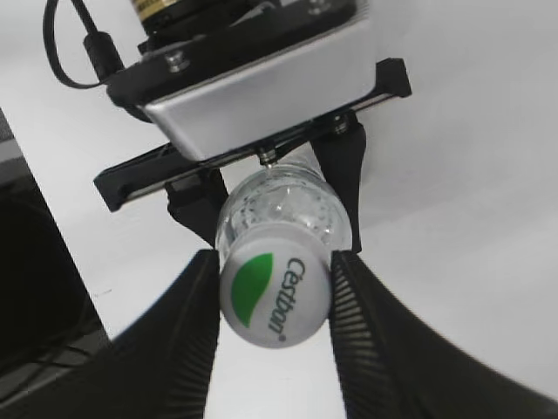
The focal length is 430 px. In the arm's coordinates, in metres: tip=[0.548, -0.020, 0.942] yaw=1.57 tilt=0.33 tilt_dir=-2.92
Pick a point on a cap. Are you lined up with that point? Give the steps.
Cap: at (275, 299)
Where the gripper would land: (277, 283)
Gap right in the image: about 0.000 m
Gap up in the image: about 0.000 m
Image right, in the arm's axes = (cos(yaw), sin(yaw)) = (cos(1.57), sin(1.57)) = (0.001, 1.000)
Image up, in the arm's axes = (-sin(yaw), cos(yaw)) = (-1.000, 0.001)
Move = gap right * image right + gap up * image up = 0.000 * (0.001, 1.000) + 0.000 * (-1.000, 0.001) = (0.000, 0.000) m
Target = tip + move = (0.548, -0.020) + (0.000, 0.000) = (0.548, -0.020) m
Distance to move = sqrt(0.000^2 + 0.000^2) = 0.000 m
Lined up (within 0.02 m)? 0.000 < 0.02, so yes
